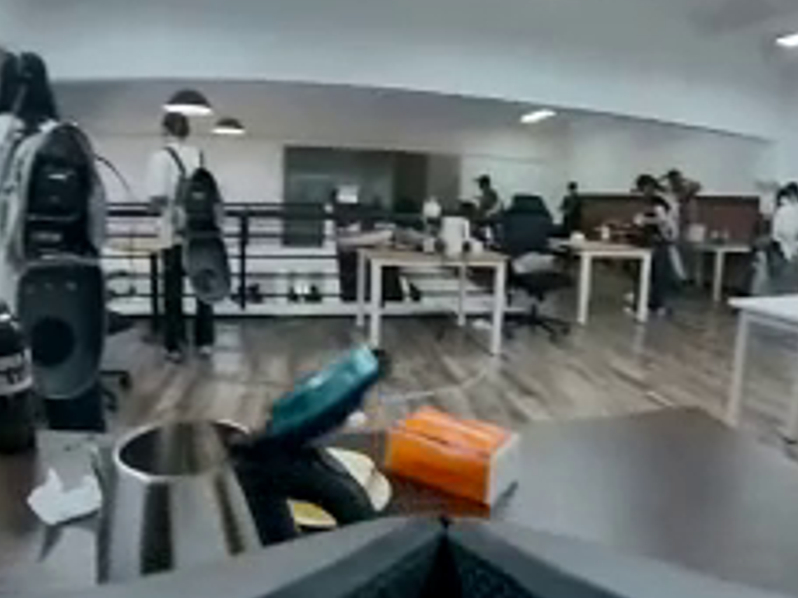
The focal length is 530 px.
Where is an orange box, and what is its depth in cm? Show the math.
Position in the image: (456, 456)
Endpoints: (389, 434), (516, 475)
Span in the image = sqrt((516 - 389)**2 + (475 - 434)**2) = 133 px
Actual span ~ 14.9 cm
Distance from the camera = focal length * actual span / span in the image = 530 * 14.9 / 133 = 59.4 cm
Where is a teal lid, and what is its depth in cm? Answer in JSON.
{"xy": [316, 407], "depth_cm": 26.6}
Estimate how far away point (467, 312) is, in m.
4.394
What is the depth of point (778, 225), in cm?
454.1
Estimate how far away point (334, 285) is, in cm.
450.0
